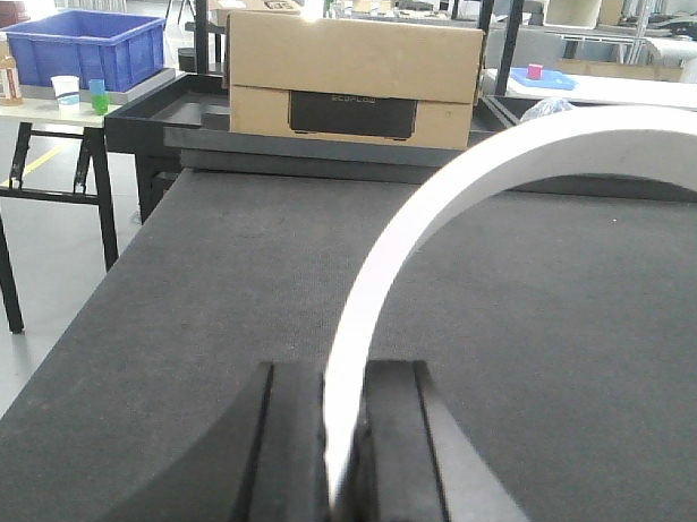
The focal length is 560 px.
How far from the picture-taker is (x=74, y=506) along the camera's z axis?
440 millimetres

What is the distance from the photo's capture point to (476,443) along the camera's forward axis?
53.1 centimetres

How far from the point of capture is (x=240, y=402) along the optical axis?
0.300 ft

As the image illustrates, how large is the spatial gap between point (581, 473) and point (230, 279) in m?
0.462

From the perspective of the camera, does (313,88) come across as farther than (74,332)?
Yes

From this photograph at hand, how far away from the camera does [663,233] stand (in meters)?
0.987

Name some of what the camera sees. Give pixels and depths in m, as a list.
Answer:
- white curved PVC pipe [436,207]: 0.134 m
- blue bin [84,42]: 1.519 m
- cardboard box [356,78]: 1.032 m

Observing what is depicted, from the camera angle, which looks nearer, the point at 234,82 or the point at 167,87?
the point at 234,82

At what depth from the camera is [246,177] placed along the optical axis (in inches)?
42.40

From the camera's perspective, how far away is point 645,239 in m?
0.962

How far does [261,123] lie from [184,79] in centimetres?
93.8

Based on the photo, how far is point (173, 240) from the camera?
0.838 metres

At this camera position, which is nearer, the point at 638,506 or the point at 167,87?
the point at 638,506

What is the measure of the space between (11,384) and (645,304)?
166.5 centimetres

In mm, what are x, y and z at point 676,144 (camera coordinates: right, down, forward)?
(82, -29, 144)

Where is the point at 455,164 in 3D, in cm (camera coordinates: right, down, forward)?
(2.7, -2.5, 14.3)

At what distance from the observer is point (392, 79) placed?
1.034 m

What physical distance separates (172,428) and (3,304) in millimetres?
1616
